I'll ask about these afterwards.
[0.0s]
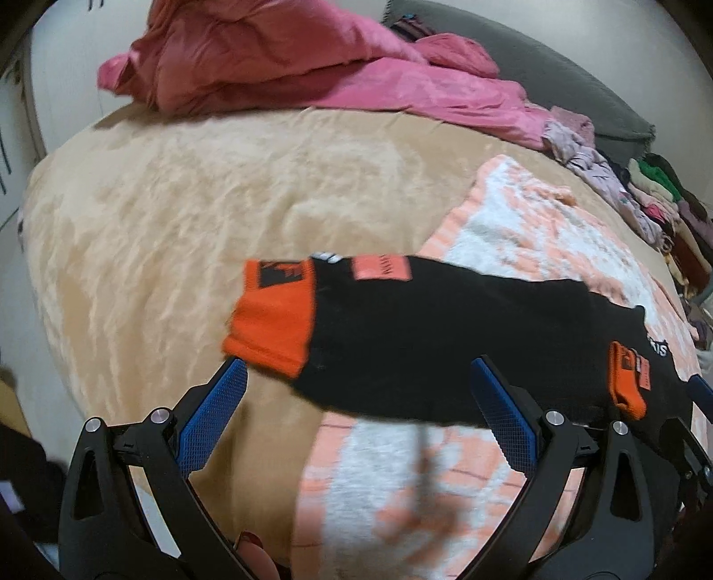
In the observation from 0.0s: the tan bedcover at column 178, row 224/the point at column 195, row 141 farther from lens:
The point at column 195, row 141
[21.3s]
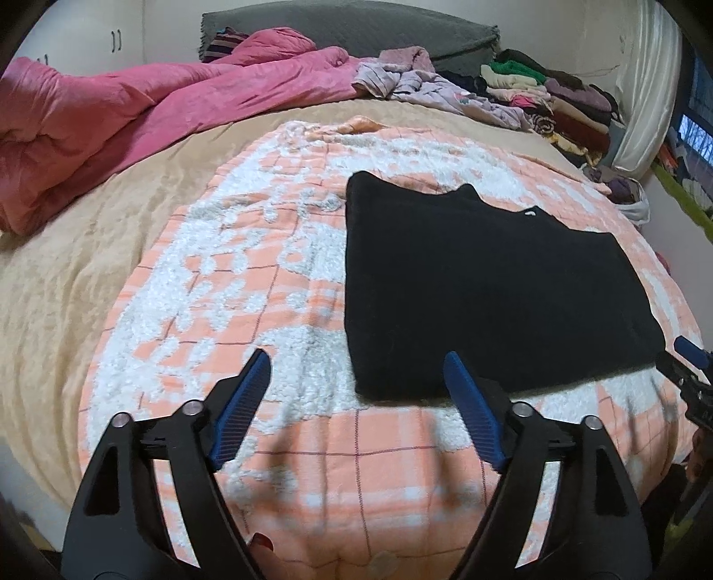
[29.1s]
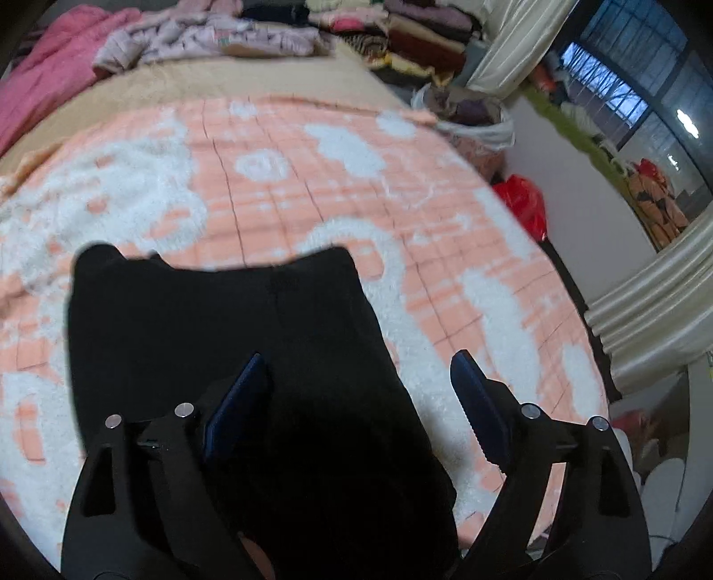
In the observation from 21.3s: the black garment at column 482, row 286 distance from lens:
20.6cm
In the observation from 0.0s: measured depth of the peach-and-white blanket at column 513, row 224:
30.5cm
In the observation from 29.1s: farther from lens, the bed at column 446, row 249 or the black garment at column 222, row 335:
The bed
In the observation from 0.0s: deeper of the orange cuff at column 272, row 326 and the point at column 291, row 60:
The point at column 291, row 60
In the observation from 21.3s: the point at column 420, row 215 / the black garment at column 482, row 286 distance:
9.7cm
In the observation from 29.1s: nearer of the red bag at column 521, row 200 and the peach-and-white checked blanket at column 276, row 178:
The peach-and-white checked blanket
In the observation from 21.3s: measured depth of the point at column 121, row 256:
22.7cm
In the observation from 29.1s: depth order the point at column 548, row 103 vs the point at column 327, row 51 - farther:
The point at column 548, row 103
